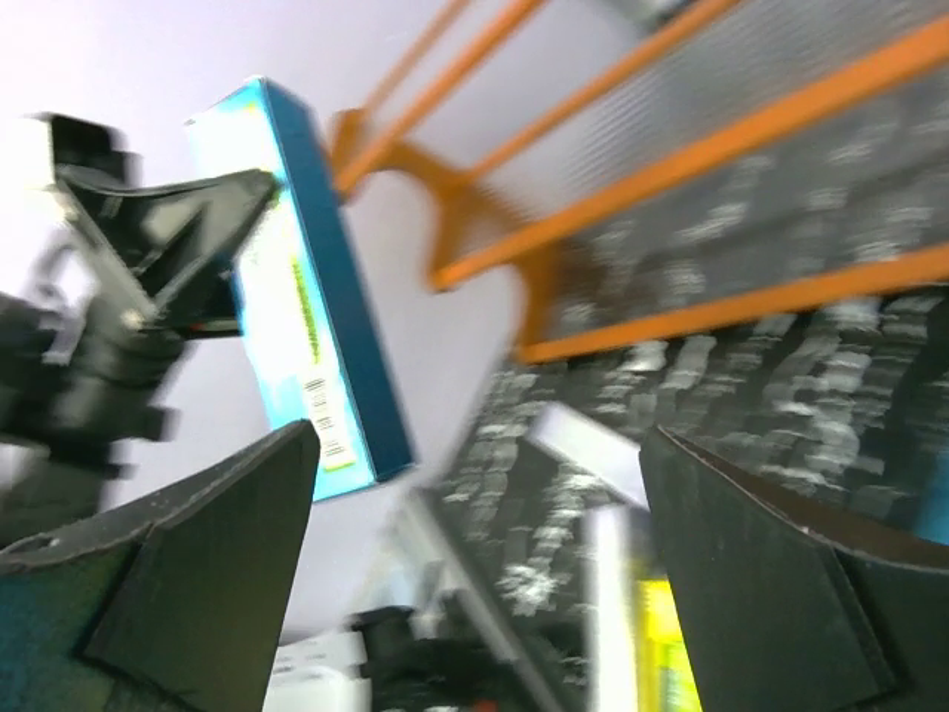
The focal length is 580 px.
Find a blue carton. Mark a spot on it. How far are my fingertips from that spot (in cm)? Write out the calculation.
Where the fingertips would meet: at (473, 438), depth ≈ 14.9 cm
Blue carton: at (312, 341), depth ≈ 25.3 cm
Forward = object depth − fingertip depth = 25.3 − 14.9 = 10.4 cm
Right of the fingertips ≈ -7.2 cm
Down from the fingertips ≈ -2.8 cm
Total distance = √(forward² + right² + down²) = √(10.4² + (-7.2)² + (-2.8)²) = 13.0 cm
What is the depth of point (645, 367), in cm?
56.3
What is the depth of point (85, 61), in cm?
55.1
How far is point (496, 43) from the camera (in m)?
0.360
